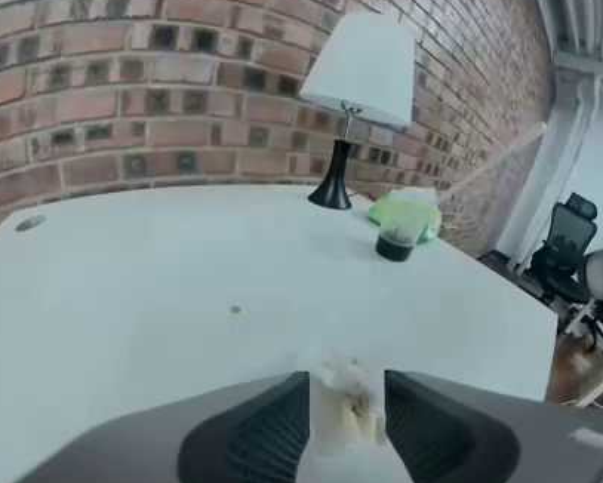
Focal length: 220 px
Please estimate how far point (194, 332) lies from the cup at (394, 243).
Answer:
9.7 in
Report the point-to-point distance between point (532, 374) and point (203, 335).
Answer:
11.9 in
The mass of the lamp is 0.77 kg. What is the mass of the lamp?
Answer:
0.77 kg
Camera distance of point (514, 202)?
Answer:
75.7 in
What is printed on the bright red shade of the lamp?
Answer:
The lampshade is white, with no visible print.
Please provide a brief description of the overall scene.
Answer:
The photograph shows a white tabletop set against a brick wall, with a lamp, a small cup and a green and white packet towards the back. In the foreground, two dark ribbed gripper fingers flank a crumpled whitish item. An office chair stands in the background on the right.
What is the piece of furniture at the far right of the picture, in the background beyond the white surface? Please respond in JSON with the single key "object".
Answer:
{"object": "office chair"}
